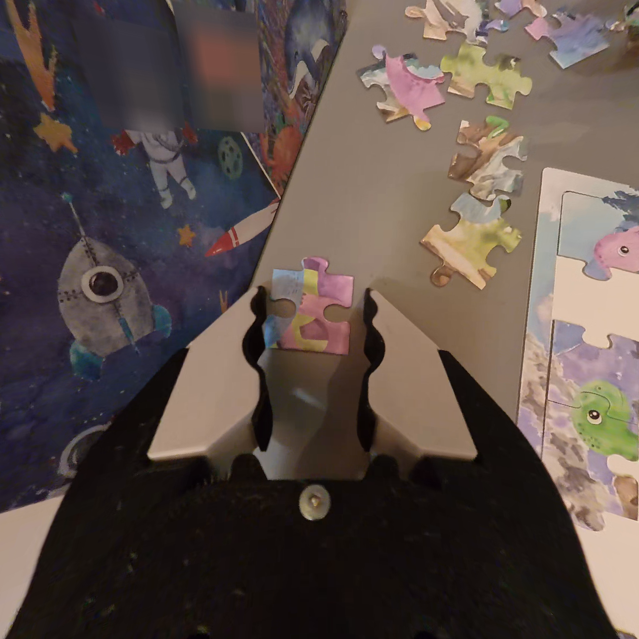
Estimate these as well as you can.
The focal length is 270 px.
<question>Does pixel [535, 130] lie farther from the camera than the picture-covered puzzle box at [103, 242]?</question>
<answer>Yes.</answer>
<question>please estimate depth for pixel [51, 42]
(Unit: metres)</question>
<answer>Roughly 0.060 m.</answer>
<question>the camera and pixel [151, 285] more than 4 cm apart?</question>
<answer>Yes.</answer>
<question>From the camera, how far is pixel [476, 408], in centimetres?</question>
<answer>Roughly 7.3 cm.</answer>
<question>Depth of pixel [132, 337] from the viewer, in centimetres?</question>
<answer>Roughly 9.0 cm.</answer>
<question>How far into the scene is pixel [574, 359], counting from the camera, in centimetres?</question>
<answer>Roughly 14.8 cm.</answer>
